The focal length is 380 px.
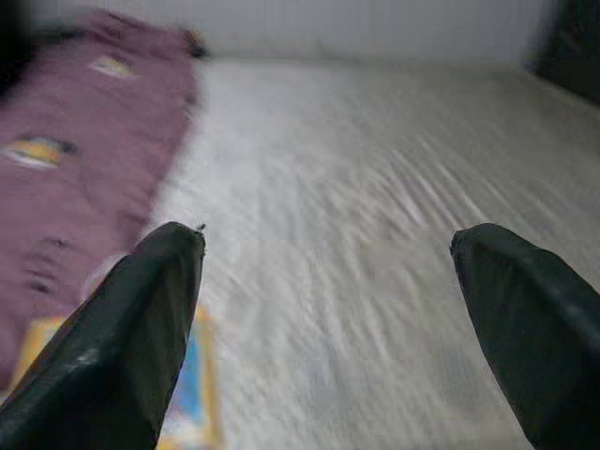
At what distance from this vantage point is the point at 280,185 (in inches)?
28.88

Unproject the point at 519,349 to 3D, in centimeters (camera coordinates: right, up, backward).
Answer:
(4.5, -2.6, -7.7)

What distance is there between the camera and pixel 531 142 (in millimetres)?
1005

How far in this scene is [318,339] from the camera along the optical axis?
1.549ft

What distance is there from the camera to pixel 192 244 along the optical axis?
0.09 meters

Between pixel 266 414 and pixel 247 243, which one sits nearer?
pixel 266 414

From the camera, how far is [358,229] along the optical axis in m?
0.65

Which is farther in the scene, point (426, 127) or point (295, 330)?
point (426, 127)

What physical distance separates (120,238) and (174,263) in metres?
0.50

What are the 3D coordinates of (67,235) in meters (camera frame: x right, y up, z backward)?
(-0.318, -0.020, -0.525)

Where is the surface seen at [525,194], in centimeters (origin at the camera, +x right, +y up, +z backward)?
(48.0, 5.6, -80.3)

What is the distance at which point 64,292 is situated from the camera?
0.46m

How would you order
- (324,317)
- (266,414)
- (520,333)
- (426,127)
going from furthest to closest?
(426,127) → (324,317) → (266,414) → (520,333)

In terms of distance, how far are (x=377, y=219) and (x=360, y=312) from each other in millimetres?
209

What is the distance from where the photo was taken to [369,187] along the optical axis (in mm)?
751

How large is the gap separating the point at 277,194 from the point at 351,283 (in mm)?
238

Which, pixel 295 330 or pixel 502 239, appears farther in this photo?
pixel 295 330

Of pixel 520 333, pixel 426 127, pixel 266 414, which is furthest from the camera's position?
pixel 426 127

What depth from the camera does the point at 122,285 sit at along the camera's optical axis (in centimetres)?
6.8

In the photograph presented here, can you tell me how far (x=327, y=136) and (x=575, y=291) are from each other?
0.87 m

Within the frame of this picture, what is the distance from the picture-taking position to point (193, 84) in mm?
1037

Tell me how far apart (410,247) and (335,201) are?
16.2cm

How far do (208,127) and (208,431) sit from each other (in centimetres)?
69.0
